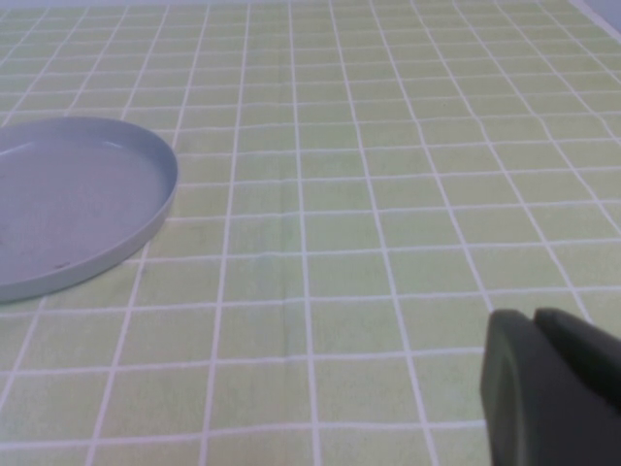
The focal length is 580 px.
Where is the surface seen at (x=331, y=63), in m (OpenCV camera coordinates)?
(0.026, -0.160, 0.530)

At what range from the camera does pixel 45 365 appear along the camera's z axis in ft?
0.893

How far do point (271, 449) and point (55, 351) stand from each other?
0.115 meters

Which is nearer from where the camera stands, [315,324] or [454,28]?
[315,324]

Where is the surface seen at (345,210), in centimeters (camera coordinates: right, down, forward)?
(2.7, -1.9, 36.5)

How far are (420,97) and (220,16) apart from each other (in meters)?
0.254

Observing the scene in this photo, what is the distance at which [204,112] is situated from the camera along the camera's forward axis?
458 millimetres

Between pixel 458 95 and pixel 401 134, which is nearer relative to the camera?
pixel 401 134

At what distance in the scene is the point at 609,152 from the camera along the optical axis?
0.420 metres

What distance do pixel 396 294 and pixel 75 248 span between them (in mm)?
183

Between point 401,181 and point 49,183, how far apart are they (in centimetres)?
23.1

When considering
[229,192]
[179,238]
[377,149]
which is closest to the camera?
[179,238]

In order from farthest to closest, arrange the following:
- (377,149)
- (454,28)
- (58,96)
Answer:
(454,28)
(58,96)
(377,149)

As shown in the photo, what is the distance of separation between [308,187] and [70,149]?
17.2 centimetres

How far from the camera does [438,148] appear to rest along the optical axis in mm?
423

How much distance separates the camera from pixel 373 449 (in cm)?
24.3

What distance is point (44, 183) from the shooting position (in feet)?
1.257

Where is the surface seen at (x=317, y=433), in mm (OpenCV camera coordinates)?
(7, 82, 247)

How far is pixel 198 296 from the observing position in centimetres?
30.6

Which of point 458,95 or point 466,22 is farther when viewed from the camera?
point 466,22

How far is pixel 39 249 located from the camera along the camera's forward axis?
0.334 meters

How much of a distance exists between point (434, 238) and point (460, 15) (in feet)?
1.230

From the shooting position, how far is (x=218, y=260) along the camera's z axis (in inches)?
12.91
